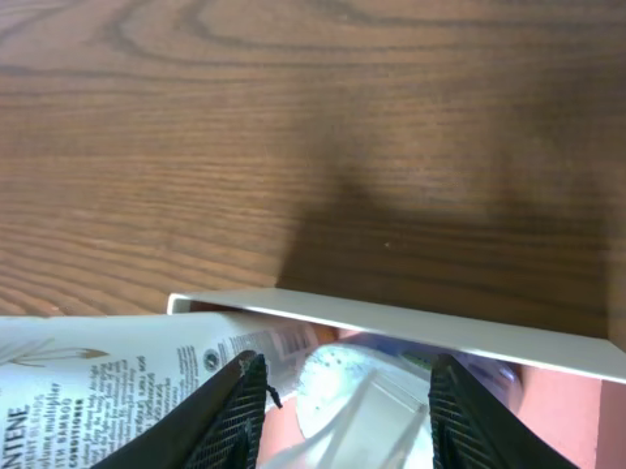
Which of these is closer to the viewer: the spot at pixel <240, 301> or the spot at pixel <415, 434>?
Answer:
the spot at pixel <415, 434>
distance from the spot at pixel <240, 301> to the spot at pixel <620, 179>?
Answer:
around 19.3 centimetres
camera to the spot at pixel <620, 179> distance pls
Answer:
around 19.8 centimetres
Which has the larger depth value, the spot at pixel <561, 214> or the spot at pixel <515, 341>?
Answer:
the spot at pixel <561, 214>
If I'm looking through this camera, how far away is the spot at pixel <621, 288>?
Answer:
around 19.4 centimetres
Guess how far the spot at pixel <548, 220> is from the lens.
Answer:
around 21.1 centimetres
